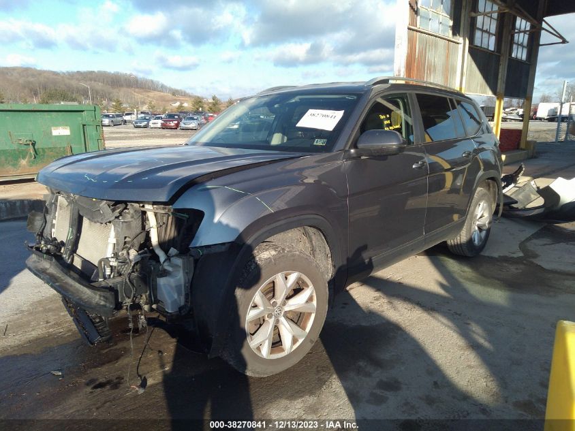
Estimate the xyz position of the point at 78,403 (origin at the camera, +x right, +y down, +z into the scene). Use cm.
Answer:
(-128, 115, 256)

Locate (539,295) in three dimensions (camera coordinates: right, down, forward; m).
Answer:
(2.44, 0.78, 4.06)

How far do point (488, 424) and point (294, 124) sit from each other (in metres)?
2.49

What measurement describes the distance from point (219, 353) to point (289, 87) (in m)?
2.86

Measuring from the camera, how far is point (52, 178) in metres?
2.97

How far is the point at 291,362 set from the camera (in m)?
2.79

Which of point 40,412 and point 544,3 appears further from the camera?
point 544,3

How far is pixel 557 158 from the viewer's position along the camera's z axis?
16102 millimetres

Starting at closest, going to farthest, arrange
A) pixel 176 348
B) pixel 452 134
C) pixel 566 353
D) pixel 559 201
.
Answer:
pixel 566 353 → pixel 176 348 → pixel 452 134 → pixel 559 201

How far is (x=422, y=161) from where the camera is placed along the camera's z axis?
3747 mm

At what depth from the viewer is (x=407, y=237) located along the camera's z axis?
371 cm

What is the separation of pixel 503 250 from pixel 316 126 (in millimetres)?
3577

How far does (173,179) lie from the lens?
7.96ft

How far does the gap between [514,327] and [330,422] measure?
1927 millimetres

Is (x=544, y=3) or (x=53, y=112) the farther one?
(x=544, y=3)

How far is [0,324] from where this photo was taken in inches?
140

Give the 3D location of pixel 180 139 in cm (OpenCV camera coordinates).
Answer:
(-631, -447, 2490)

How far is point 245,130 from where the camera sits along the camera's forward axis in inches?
154

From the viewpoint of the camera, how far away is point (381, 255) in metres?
3.45

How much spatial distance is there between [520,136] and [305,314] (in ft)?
56.6

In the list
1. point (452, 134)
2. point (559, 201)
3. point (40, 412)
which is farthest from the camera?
point (559, 201)

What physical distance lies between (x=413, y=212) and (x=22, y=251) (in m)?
4.76

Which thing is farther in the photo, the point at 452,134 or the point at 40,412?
the point at 452,134
